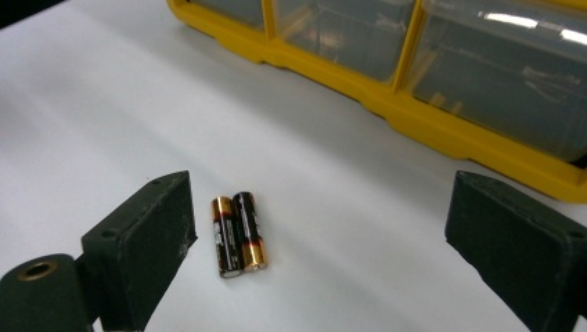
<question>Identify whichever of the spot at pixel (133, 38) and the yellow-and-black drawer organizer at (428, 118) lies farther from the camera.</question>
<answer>The spot at pixel (133, 38)</answer>
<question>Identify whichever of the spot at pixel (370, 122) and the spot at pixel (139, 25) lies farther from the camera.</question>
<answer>The spot at pixel (139, 25)</answer>
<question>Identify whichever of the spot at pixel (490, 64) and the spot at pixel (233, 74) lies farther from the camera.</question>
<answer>The spot at pixel (233, 74)</answer>
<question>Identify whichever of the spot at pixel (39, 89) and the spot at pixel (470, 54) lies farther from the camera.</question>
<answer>The spot at pixel (39, 89)</answer>
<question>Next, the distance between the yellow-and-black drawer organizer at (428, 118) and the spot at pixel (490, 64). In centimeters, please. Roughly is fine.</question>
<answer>Around 5 centimetres</answer>
